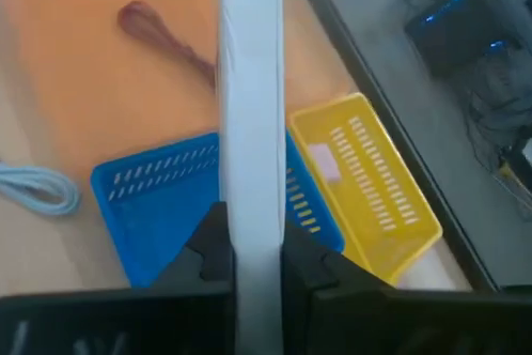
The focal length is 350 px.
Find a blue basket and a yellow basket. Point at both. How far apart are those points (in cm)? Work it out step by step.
Blue basket: pixel (156, 186), depth: about 25.8 cm
Yellow basket: pixel (391, 229), depth: about 34.1 cm
Difference across the image: about 22.1 cm
Depth difference = 34.1 - 25.8 = 8.3 cm
Straight-line distance = sqrt(difference across the image^2 + depth difference^2) = sqrt(22.1^2 + 8.3^2) = 23.6 cm
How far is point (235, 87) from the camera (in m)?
0.077
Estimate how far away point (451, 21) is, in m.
2.323
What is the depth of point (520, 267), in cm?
215.3
